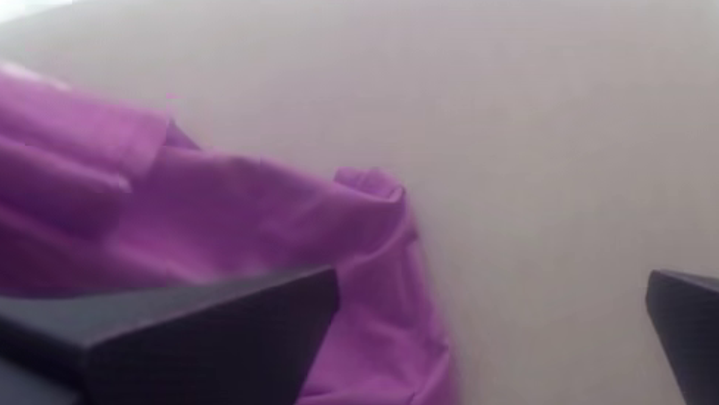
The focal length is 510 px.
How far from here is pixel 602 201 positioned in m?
0.318

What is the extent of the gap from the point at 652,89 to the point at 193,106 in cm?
38.2

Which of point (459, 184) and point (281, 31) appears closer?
point (459, 184)

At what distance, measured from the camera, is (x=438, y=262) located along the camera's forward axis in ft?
1.066

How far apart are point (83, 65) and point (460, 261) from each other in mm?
434

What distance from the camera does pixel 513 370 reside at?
28.9 cm

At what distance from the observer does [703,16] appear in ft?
1.192

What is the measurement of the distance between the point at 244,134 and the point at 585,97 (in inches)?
10.56

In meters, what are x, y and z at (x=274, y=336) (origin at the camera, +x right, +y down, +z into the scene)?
(-0.016, 0.023, 0.087)

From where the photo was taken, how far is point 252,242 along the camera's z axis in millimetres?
295

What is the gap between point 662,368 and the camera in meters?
0.266

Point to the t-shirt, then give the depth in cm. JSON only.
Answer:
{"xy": [380, 317], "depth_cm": 30.5}

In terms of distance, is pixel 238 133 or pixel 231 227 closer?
pixel 231 227

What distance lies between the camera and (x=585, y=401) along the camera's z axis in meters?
0.271

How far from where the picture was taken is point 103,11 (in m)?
0.501

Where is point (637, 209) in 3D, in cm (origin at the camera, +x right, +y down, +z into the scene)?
(19.0, 0.8, 31.1)

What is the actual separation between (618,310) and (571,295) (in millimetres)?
33
